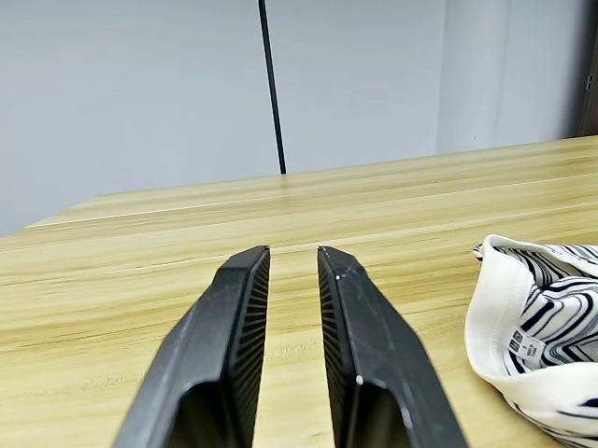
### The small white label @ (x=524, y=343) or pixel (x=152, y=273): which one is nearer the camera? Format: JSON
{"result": "small white label @ (x=524, y=343)"}

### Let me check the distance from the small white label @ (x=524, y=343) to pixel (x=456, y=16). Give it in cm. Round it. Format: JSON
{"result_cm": 114}

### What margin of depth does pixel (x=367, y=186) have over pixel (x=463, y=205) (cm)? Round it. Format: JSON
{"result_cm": 18}

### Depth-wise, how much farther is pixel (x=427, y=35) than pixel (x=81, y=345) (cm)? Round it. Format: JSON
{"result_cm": 70}

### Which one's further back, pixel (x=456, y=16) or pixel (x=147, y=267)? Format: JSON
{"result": "pixel (x=456, y=16)"}

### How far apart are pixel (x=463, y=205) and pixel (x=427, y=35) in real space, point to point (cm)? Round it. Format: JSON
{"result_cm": 80}

